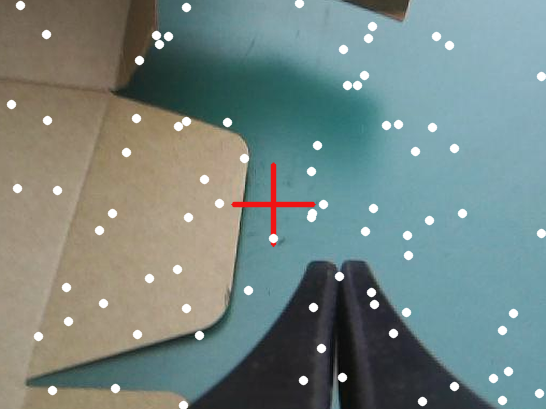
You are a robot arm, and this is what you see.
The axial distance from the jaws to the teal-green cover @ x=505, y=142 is 24.4 cm.
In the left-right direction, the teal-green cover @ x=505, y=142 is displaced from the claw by 11.7 cm to the right.
